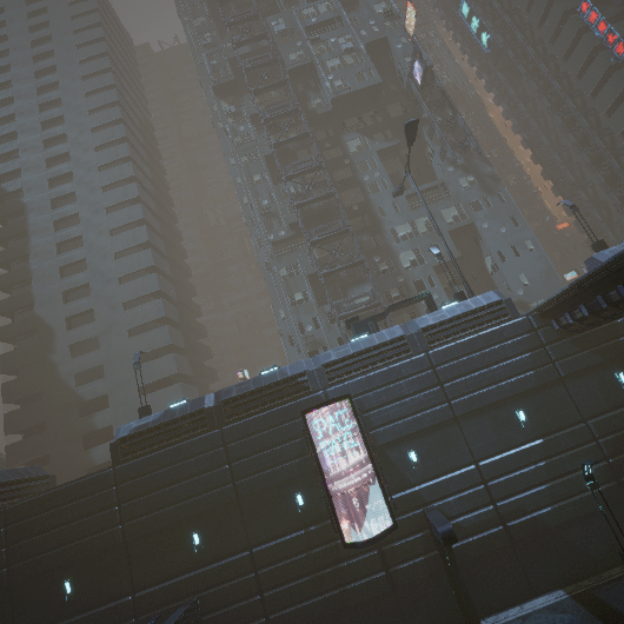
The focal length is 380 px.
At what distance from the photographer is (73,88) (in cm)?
4862

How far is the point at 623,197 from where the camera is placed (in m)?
42.5

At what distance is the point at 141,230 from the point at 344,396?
32505mm

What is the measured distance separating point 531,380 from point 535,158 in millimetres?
48419

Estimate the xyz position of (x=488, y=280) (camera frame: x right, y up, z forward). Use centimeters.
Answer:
(1887, 337, 3947)

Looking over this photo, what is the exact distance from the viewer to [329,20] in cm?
4384

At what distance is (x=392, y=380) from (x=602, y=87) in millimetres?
45149

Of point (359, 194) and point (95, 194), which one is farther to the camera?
point (95, 194)

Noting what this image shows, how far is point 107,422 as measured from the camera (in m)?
36.1

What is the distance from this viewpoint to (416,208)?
131ft

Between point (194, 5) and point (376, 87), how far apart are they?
1213 inches

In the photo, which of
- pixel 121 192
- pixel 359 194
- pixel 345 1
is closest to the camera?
pixel 359 194

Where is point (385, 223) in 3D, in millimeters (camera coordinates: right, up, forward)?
(7745, 9299, 38711)

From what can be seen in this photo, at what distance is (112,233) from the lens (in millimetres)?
42323

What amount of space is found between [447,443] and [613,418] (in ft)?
27.5

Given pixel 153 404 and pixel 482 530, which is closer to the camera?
pixel 482 530

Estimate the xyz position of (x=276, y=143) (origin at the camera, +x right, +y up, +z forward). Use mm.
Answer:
(-3750, 18077, 39817)

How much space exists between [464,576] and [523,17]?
203 feet

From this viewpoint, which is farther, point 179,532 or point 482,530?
point 179,532

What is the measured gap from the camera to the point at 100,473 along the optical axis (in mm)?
20743

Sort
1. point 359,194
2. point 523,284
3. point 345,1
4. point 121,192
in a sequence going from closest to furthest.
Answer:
1. point 523,284
2. point 359,194
3. point 121,192
4. point 345,1

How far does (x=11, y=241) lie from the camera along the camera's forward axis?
43468 millimetres

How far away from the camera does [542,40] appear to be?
148ft
